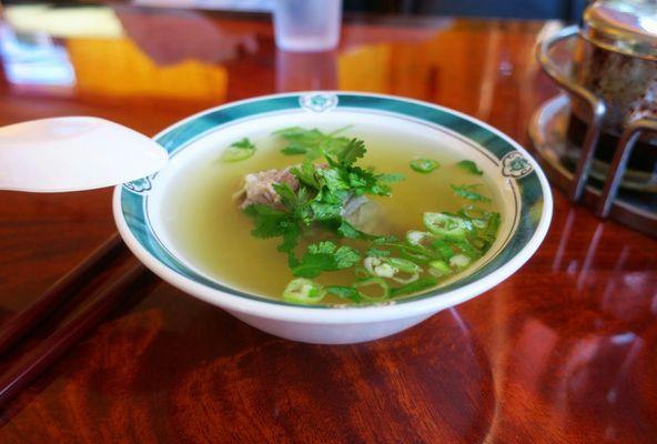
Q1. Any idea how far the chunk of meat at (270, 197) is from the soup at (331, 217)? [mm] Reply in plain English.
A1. Between the chunk of meat at (270, 197) and the soup at (331, 217), the distance is 29 mm.

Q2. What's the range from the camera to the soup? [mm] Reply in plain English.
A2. Measured from the camera, the soup is 292 mm away.

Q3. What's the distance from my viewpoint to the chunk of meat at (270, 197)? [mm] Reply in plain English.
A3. Measured from the camera, the chunk of meat at (270, 197) is 306 mm away.

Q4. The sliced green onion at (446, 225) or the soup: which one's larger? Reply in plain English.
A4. Out of the sliced green onion at (446, 225) and the soup, the one that is bigger in person is the soup.

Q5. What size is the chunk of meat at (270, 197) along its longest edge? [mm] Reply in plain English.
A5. Lengthwise, the chunk of meat at (270, 197) comes in at around 59 mm.

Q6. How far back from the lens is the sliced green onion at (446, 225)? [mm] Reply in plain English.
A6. The z-distance from the camera to the sliced green onion at (446, 225) is 292 mm.

